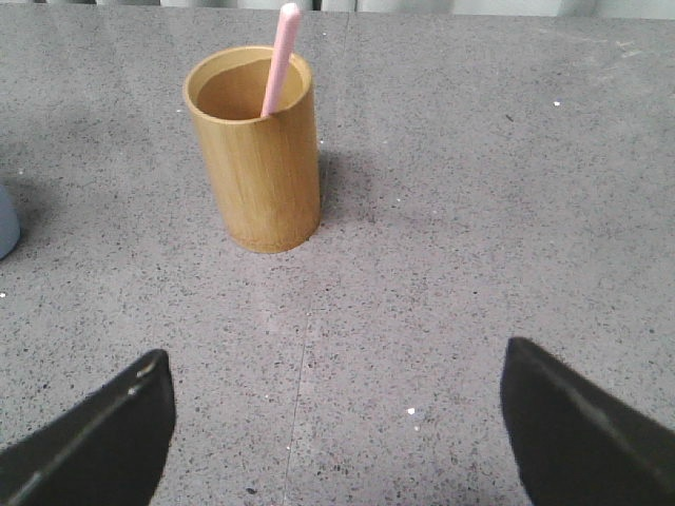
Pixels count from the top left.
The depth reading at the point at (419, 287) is 382 mm.
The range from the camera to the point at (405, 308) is 370 mm.
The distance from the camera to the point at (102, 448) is 81 mm.
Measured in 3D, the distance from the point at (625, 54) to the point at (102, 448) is 636 mm.
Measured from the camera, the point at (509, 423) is 110 mm away.
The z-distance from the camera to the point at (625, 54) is 560 mm.
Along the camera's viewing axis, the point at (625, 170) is 453 mm out.
